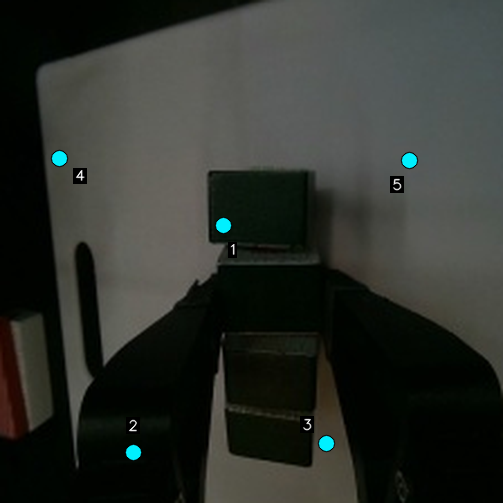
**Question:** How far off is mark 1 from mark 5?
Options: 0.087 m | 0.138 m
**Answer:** 0.087 m

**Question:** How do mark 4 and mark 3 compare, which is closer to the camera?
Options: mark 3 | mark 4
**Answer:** mark 3

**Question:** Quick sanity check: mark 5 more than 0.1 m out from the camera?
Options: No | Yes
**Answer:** Yes

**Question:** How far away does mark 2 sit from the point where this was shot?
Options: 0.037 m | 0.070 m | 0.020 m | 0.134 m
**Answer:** 0.070 m

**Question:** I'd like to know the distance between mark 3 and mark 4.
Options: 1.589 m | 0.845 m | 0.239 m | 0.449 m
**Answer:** 0.239 m

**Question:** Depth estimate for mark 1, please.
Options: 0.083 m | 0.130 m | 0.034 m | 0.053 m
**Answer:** 0.130 m

